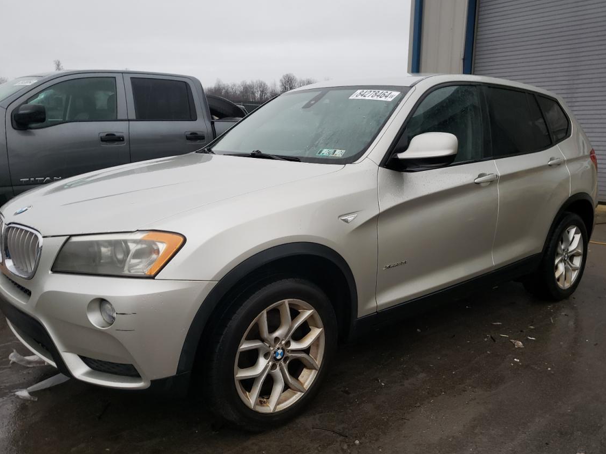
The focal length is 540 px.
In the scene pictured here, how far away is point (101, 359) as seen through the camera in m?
2.11

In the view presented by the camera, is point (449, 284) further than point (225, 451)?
Yes

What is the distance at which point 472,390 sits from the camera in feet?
9.59

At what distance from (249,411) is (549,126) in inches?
124

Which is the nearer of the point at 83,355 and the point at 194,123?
the point at 83,355

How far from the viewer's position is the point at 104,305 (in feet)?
6.74

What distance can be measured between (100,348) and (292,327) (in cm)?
83

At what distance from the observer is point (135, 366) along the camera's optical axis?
2072 mm

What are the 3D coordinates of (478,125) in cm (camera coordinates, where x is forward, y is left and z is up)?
(349, -114, 65)

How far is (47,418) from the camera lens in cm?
258

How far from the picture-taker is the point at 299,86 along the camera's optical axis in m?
4.06

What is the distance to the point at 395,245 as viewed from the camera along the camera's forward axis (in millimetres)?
2778

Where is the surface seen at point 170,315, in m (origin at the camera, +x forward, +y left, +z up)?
(2.04, 0.50, -0.34)

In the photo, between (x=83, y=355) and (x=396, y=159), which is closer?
(x=83, y=355)

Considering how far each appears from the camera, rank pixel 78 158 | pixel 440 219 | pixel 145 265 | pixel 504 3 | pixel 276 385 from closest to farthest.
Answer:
pixel 145 265, pixel 276 385, pixel 440 219, pixel 78 158, pixel 504 3

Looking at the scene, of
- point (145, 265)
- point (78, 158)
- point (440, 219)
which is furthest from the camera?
point (78, 158)

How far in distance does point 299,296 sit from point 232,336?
1.23 feet

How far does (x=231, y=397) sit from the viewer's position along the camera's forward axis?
227 centimetres

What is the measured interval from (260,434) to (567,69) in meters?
9.32

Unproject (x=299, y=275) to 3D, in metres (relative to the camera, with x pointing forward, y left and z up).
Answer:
(2.51, 0.02, -0.23)

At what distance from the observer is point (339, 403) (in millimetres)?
2761

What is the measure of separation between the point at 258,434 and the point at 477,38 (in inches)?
399

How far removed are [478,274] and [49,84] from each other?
4.63m
